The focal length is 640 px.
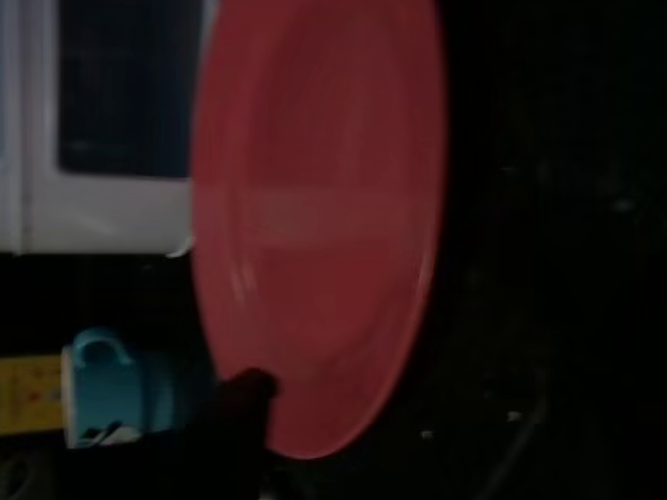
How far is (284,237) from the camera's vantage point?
281 mm

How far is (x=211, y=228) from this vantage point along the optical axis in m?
0.338

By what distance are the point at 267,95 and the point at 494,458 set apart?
0.197 m

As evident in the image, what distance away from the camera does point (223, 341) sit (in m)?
0.318

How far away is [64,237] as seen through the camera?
373mm

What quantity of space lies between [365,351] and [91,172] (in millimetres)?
212

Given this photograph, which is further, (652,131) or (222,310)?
(222,310)

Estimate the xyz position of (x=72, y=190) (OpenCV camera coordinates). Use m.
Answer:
(-0.142, -0.032, 0.352)

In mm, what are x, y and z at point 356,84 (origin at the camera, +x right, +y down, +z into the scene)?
(8, -57, 227)

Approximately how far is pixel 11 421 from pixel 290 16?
17.71 inches

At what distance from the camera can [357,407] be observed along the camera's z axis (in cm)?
19.9

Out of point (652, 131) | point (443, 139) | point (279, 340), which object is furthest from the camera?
point (279, 340)

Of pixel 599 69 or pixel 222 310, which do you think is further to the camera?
pixel 222 310

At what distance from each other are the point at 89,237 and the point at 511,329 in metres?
0.293

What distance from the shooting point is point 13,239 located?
0.363 meters

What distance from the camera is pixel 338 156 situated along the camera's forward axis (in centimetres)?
23.9

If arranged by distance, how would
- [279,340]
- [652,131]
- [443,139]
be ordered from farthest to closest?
[279,340] > [443,139] > [652,131]

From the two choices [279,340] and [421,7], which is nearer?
[421,7]

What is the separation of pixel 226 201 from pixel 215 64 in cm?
6.8

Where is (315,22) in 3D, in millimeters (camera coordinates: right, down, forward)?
(-7, -88, 254)

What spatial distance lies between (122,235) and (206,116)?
100 millimetres

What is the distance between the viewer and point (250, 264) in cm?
31.1

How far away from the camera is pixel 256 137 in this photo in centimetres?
30.4
